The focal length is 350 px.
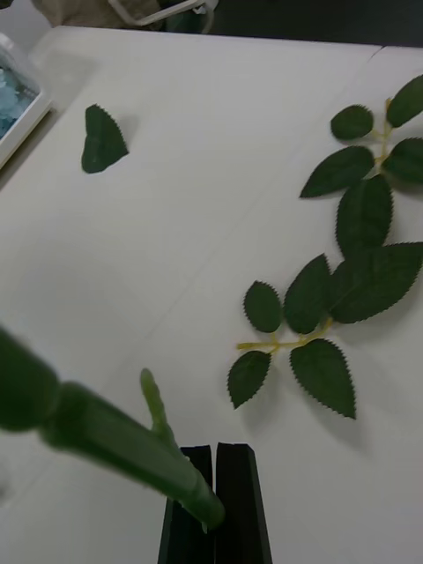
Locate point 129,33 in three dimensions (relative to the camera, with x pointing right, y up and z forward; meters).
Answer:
(-0.137, 0.444, 0.608)

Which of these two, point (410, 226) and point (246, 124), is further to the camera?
point (246, 124)

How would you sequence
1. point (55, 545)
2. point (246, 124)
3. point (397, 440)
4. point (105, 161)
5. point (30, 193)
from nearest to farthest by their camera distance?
1. point (397, 440)
2. point (55, 545)
3. point (246, 124)
4. point (105, 161)
5. point (30, 193)

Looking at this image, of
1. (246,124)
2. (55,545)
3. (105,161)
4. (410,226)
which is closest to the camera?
(410,226)

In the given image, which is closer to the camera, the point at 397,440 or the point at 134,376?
the point at 397,440

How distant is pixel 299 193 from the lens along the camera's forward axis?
291 millimetres

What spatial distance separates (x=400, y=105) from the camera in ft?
0.815

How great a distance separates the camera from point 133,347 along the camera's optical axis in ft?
1.031

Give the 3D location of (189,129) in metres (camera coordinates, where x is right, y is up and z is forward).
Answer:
(-0.021, 0.180, 0.405)

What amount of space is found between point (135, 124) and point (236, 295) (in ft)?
1.044

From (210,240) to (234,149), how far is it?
10.6 cm

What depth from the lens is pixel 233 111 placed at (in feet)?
1.241

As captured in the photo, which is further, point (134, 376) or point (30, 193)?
point (30, 193)

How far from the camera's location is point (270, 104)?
35.3cm

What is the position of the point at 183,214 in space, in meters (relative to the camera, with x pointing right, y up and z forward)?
(-0.024, 0.070, 0.352)

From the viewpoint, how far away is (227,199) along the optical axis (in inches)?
12.96

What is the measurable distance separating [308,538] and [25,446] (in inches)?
10.74

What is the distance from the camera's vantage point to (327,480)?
201 millimetres

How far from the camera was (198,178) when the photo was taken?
1.189 feet

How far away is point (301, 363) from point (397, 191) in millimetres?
142

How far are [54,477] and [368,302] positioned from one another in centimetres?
29.6

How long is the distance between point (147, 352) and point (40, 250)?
0.837 ft

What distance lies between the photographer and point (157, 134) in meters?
0.434
